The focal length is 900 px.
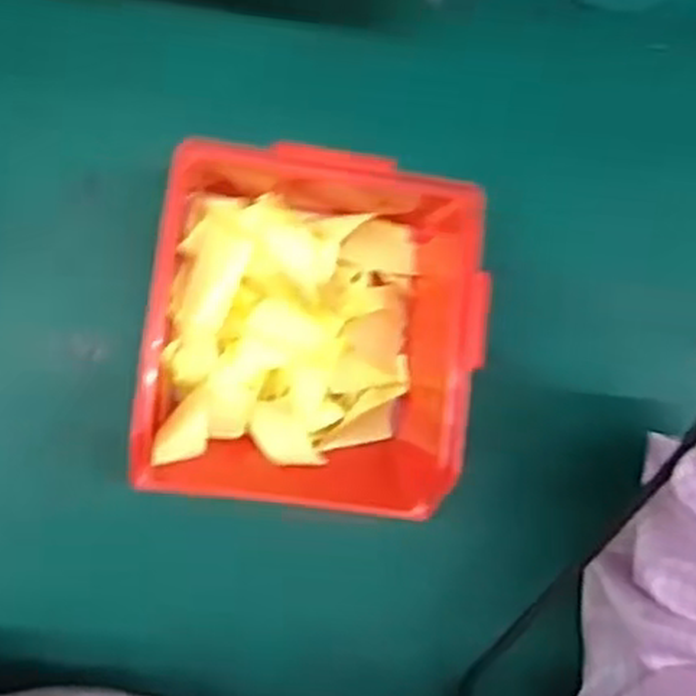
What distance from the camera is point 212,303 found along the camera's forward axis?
37.0 centimetres

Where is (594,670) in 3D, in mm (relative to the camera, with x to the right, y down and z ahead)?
(103, 137, 404)

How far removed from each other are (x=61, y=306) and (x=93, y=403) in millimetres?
44

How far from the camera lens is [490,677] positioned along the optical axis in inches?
16.65

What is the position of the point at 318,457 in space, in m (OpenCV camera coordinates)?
(-0.014, 0.045, 0.382)

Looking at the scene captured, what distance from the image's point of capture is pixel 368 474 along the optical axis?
38.1 centimetres

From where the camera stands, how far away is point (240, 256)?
0.37 m

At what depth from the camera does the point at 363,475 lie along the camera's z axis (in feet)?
1.25

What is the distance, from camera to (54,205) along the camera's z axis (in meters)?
0.38

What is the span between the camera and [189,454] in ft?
1.16

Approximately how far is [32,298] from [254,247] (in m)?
0.10

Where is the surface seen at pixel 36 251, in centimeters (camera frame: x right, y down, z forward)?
(-13.6, -4.2, 37.7)

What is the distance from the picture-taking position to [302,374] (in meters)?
0.38

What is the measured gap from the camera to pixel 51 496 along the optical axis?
380 mm
